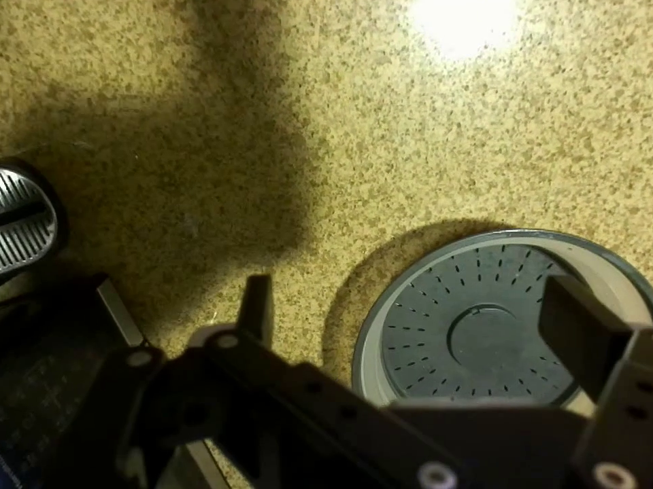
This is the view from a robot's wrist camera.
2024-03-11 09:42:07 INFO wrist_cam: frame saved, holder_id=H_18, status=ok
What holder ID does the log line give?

The log line gives the holder ID as H_18.

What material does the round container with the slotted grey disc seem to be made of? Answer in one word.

Plastic

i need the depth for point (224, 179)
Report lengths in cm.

46.1

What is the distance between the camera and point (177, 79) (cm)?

43.3

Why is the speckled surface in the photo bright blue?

It isn't blue; the speckled surface is a yellowish tan.

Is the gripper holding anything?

No, the gripper doesn't appear to be holding anything, though one of its fingers is over the round grey container.

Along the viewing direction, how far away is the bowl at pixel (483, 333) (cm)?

50.2

